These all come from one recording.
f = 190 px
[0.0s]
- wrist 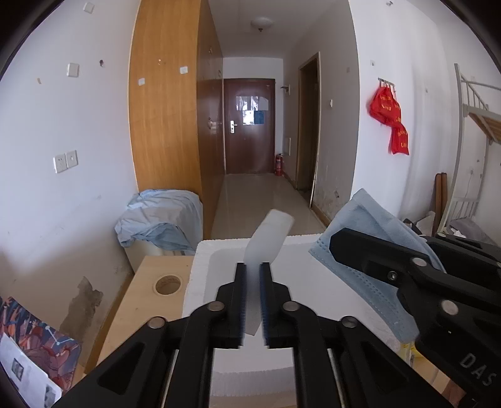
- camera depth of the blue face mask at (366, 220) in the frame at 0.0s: 9 centimetres
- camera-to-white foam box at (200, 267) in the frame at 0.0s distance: 20 centimetres
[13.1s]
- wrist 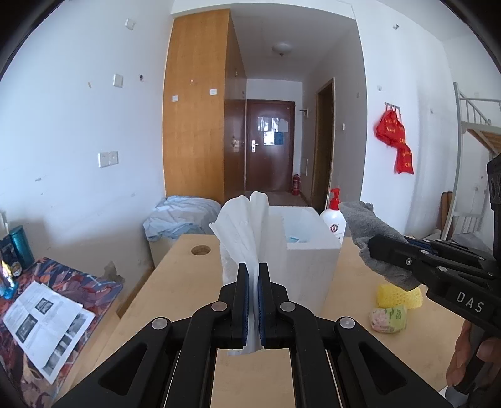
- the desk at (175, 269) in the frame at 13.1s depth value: 45 centimetres
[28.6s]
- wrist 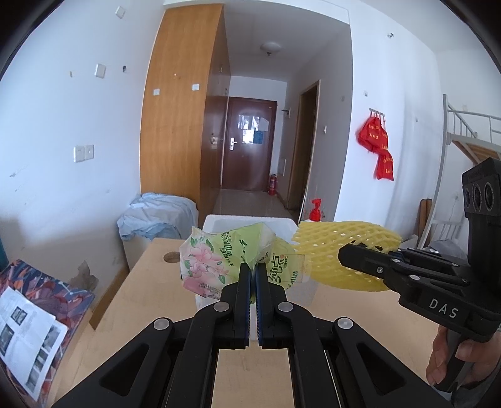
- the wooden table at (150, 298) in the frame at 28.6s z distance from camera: 35 centimetres
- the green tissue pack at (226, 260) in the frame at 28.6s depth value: 12 centimetres
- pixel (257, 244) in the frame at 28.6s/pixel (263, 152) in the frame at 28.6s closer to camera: pixel (257, 244) in the frame at 28.6s
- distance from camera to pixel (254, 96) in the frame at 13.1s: 353 centimetres
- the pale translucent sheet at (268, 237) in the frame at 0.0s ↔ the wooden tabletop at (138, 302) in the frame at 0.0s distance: 34 centimetres
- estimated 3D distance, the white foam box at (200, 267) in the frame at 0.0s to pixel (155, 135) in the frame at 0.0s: 149 centimetres
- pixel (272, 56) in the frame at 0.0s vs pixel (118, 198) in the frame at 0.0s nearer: pixel (118, 198) in the frame at 0.0s
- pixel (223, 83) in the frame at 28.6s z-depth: 227 centimetres
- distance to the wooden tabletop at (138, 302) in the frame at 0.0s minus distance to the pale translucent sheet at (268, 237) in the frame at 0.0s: 17 centimetres
